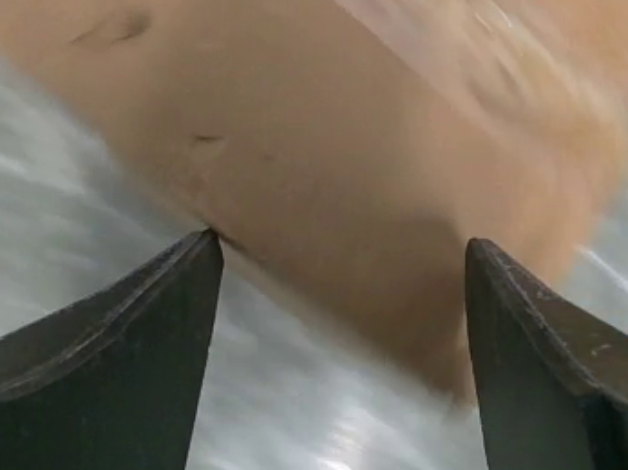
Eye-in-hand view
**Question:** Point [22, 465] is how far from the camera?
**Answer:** about 7.2 centimetres

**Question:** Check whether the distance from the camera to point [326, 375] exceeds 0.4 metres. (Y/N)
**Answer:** N

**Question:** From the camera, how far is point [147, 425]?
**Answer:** about 11.0 centimetres

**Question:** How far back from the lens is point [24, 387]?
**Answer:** about 7.4 centimetres

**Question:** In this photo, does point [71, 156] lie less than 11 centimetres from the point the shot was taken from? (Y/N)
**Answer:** N

